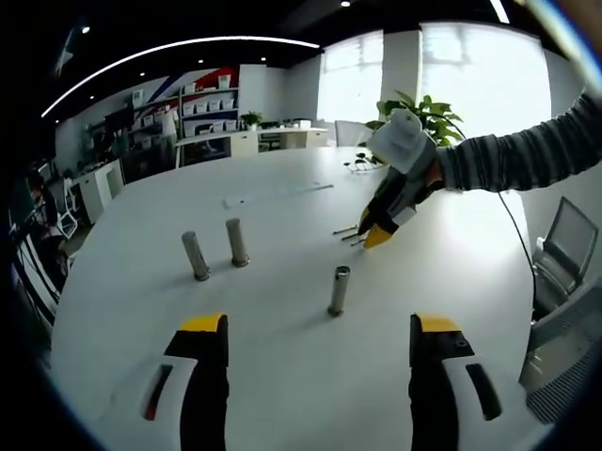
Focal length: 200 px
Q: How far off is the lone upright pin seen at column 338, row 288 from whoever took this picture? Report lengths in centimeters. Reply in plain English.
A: The estimated depth of the lone upright pin seen at column 338, row 288 from the camera is 18.0 centimetres.
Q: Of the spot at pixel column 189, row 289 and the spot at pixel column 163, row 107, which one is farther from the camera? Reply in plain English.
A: Between the spot at pixel column 163, row 107 and the spot at pixel column 189, row 289, the object deeper in the scene is the spot at pixel column 163, row 107.
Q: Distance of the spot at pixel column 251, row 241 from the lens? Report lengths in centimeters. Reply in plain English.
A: Relative to the camera, the spot at pixel column 251, row 241 sits at a depth of 30.8 centimetres.
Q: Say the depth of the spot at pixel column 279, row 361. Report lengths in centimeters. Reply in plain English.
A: In this image, the depth of the spot at pixel column 279, row 361 is roughly 15.2 centimetres.
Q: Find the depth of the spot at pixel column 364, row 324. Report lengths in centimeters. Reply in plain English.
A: The depth of the spot at pixel column 364, row 324 is 19.1 centimetres.
